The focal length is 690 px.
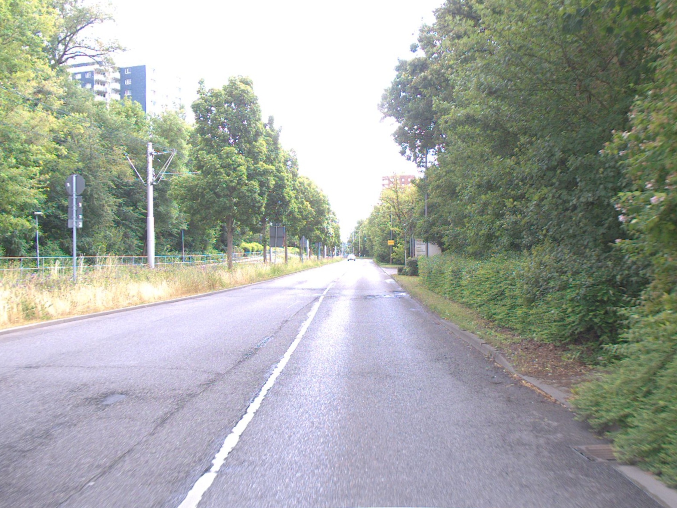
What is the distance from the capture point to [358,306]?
69.3 feet

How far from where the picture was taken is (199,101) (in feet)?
125

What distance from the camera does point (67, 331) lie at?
13.5 meters

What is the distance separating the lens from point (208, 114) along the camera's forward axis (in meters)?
37.7

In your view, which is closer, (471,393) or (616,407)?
(616,407)

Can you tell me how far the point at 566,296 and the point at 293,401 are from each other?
4.52m

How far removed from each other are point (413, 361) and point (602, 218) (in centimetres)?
359

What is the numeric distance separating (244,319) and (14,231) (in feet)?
97.9

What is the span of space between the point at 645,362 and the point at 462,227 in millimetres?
16590

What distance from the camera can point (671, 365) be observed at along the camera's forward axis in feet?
18.6

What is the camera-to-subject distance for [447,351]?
1133 cm

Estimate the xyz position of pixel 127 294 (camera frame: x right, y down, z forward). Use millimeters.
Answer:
(-5910, 1083, 19777)

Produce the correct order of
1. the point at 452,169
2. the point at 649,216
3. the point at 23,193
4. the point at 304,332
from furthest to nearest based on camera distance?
1. the point at 23,193
2. the point at 452,169
3. the point at 304,332
4. the point at 649,216

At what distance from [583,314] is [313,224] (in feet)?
217

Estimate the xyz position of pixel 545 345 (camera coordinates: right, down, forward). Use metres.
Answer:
(3.14, 1.32, 10.42)

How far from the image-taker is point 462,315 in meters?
16.2

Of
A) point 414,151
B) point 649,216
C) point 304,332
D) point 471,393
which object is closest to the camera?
point 649,216

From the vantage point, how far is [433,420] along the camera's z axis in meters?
6.58

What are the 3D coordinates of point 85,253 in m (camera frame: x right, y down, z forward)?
(-19.07, 0.00, 53.34)

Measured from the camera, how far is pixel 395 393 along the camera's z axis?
25.5 feet

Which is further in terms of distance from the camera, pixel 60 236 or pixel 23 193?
pixel 60 236

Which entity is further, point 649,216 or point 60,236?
point 60,236

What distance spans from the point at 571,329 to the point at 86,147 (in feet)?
162
